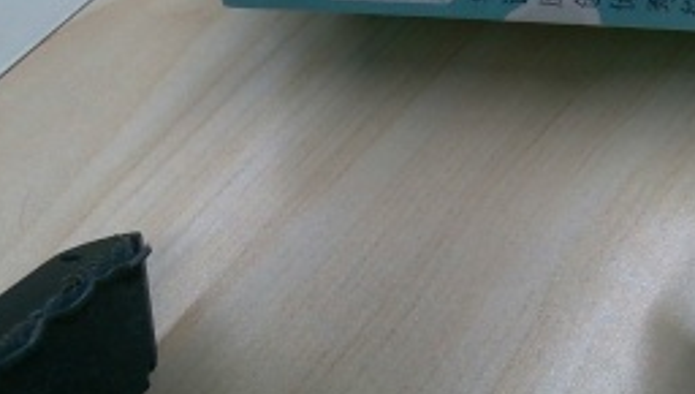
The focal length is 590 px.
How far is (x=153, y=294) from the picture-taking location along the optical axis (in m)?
0.103

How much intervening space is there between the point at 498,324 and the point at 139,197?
70 millimetres

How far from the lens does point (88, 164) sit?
117mm

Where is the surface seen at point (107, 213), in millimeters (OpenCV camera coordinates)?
(-44, 3, 112)

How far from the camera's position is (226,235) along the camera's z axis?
0.356 ft

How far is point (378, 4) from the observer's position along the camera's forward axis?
0.300 feet

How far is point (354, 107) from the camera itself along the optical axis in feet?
0.395

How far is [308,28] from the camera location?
0.131 m

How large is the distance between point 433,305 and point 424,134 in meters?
0.035

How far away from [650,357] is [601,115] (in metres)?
0.049

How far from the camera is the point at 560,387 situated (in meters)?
0.092

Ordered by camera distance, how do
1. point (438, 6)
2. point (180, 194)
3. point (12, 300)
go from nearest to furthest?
point (12, 300) → point (438, 6) → point (180, 194)

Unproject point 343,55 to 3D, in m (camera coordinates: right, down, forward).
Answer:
(-0.001, -0.030, 0.127)

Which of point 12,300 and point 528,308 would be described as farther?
point 528,308

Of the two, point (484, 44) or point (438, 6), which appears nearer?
point (438, 6)

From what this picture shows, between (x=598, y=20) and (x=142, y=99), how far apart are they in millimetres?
88

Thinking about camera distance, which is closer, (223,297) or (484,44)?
(223,297)

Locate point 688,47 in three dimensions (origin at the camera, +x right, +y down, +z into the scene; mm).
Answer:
(74, -32, 123)

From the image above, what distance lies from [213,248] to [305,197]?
19 millimetres

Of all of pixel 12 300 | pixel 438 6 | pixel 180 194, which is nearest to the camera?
pixel 12 300

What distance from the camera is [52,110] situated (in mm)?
124

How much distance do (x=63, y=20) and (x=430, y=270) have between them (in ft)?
0.323

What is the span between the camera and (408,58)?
12.6cm
